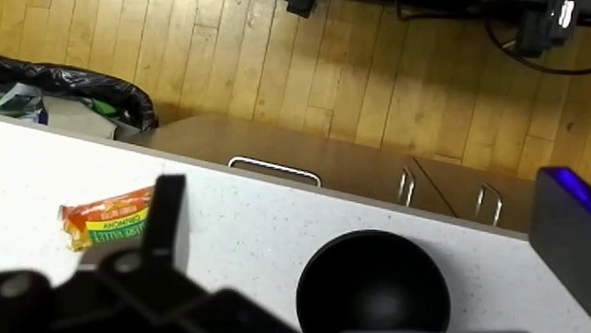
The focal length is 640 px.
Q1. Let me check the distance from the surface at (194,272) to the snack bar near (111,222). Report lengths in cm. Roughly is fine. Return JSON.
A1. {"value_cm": 9}

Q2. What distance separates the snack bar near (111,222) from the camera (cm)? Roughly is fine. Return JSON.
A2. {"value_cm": 58}

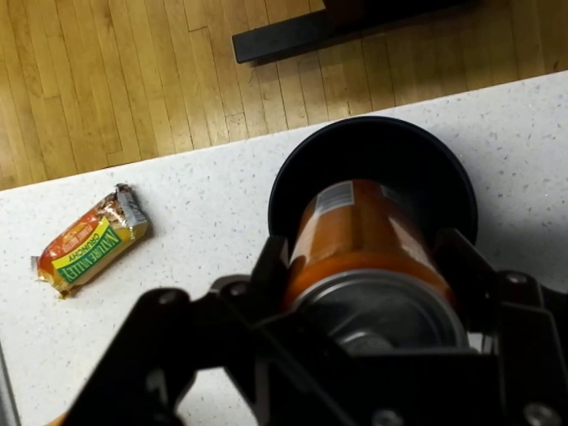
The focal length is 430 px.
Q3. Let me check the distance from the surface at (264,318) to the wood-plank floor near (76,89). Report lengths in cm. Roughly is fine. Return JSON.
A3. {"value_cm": 153}

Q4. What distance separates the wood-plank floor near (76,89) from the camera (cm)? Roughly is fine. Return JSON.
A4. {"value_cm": 141}

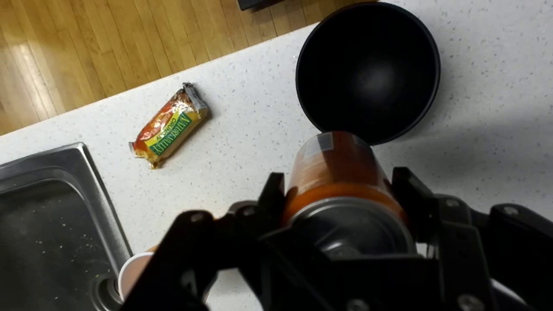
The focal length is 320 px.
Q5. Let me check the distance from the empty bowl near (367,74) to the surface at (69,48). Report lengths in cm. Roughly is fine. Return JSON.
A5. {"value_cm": 161}

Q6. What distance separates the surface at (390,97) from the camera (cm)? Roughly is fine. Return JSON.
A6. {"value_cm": 33}

